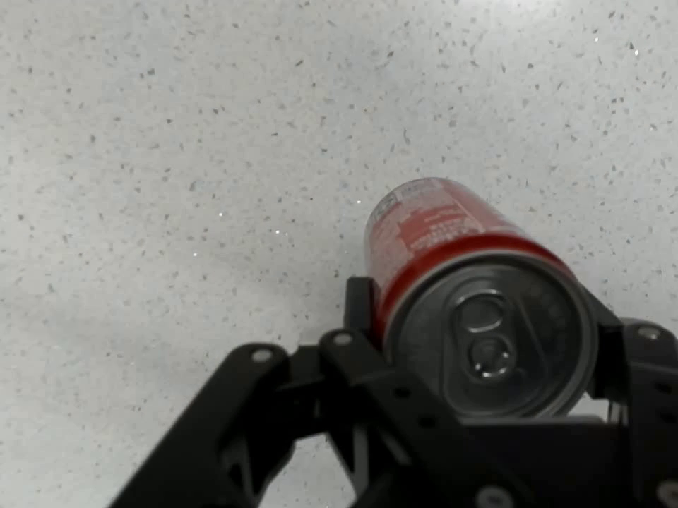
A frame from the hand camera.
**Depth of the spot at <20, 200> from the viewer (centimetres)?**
26 centimetres

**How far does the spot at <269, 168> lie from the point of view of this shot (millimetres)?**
251 millimetres

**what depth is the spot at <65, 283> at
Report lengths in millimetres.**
273 millimetres

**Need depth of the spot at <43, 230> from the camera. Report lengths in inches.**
10 inches

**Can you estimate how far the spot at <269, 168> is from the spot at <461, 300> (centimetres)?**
15 centimetres

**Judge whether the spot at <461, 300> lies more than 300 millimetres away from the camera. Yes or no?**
no

